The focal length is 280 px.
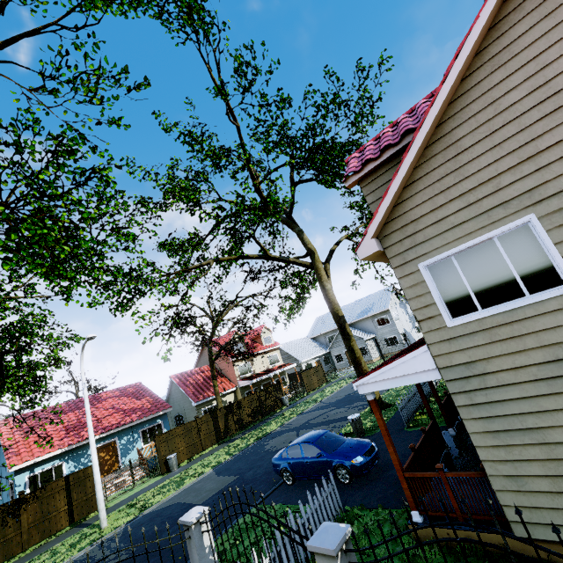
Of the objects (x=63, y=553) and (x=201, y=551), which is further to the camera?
(x=63, y=553)

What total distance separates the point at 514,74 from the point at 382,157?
2.54m

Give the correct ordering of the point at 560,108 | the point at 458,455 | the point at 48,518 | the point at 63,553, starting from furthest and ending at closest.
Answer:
the point at 48,518 → the point at 63,553 → the point at 458,455 → the point at 560,108

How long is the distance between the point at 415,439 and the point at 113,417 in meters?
22.9

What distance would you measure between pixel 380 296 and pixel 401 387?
24.9m

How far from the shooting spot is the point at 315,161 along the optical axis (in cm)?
1908

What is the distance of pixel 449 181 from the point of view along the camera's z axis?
5.58m

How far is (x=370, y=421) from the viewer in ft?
50.5

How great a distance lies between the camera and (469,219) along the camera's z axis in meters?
5.39

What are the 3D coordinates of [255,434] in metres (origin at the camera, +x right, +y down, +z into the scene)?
(-1.99, 11.72, 21.61)

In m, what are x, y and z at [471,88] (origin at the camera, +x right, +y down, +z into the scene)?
(3.60, -3.66, 5.34)

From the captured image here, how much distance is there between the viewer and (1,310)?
13.9 metres

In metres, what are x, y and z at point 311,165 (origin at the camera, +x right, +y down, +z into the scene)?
(2.06, -7.83, 19.06)

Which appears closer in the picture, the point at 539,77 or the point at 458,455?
the point at 539,77

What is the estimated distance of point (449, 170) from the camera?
5566 mm

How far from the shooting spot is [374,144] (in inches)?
300

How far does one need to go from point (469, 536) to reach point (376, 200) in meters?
7.25

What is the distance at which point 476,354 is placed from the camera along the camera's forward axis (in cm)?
533

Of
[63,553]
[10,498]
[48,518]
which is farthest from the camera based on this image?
[10,498]

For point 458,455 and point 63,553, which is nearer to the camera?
point 458,455

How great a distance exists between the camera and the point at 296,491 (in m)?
10.5

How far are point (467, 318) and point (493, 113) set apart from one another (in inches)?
149

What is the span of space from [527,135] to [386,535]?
28.9 ft
